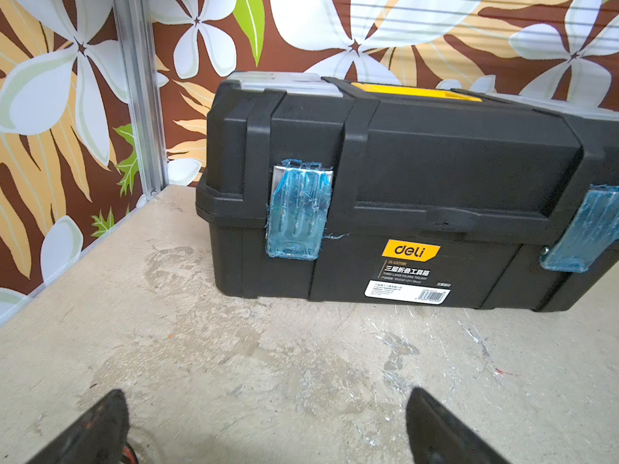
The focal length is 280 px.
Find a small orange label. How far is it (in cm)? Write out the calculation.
Position in the image: (403, 250)
Edges: (385, 247), (436, 254)
Size in pixels = √((436 - 385)² + (254 - 247)²) = 51 px
Physical size ≈ 4.9 cm
Depth = focal length · physical size / size in pixels = 280 · 4.9 / 51 = 26.9 cm
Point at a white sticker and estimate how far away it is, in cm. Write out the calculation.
Position in the image: (380, 290)
Edges: (366, 288), (445, 297)
Size in pixels = √((445 - 366)² + (297 - 288)²) = 80 px
Physical size ≈ 8.6 cm
Depth = focal length · physical size / size in pixels = 280 · 8.6 / 80 = 30.1 cm
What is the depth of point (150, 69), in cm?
44.8
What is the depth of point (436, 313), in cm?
30.2
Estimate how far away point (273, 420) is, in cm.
20.4
